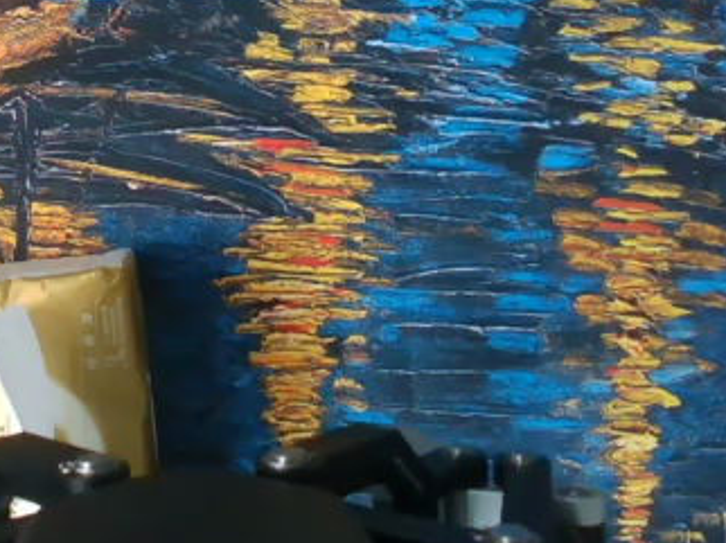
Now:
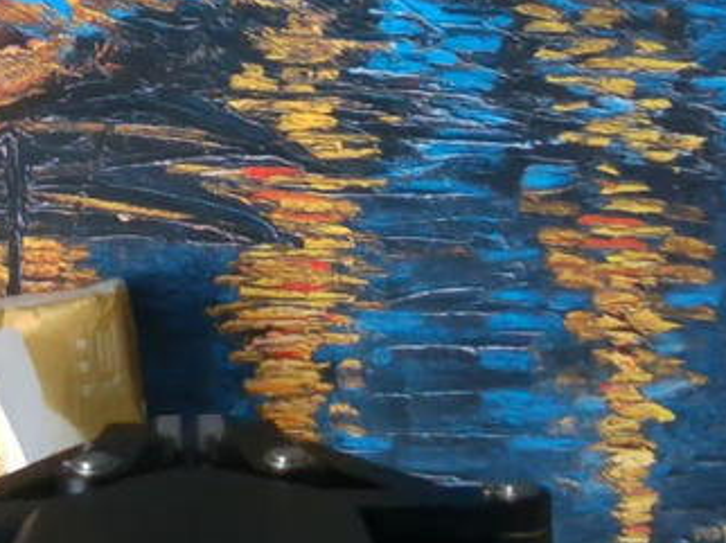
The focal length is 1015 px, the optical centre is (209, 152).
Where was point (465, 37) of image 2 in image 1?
[488, 11]
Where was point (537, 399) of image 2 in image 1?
[543, 381]
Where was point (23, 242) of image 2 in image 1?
[32, 207]
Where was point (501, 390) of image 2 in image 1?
[507, 371]
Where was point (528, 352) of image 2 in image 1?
[536, 334]
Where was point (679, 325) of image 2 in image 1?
[690, 312]
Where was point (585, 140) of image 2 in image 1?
[605, 121]
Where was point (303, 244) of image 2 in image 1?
[313, 218]
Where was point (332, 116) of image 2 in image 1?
[347, 89]
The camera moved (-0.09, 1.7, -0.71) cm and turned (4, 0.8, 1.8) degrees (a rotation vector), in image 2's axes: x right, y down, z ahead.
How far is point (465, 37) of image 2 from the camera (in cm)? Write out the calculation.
Same point in image 1: (488, 11)
Lens distortion: small
With the camera's turn undone = (488, 11) rotated by (-4, -0.8, -1.8) degrees = (467, 75)
Shift in y = 75 - 37 = 38 px
Pixels from centre = 75 - 152 = -77 px
Depth = (focal length · move down - pixels from centre · move ahead) / shift = (1015 · 1.7 - (-77) · (-0.71)) / 38 = (1725.5 - 54.67) / 38 = 1670.83 / 38 = 44.0 cm
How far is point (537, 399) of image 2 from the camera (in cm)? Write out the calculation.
Same point in image 1: (543, 381)
Lens distortion: small
With the camera's turn undone = (543, 381) rotated by (-4, -0.8, -1.8) degrees = (541, 445)
Shift in y = 445 - 399 = 46 px
Pixels from centre = 445 - 152 = 293 px
Depth = (focal length · move down - pixels from centre · move ahead) / shift = (1015 · 1.7 - 293 · (-0.71)) / 46 = (1725.5 - (-208.03)) / 46 = 1933.53 / 46 = 42.0 cm
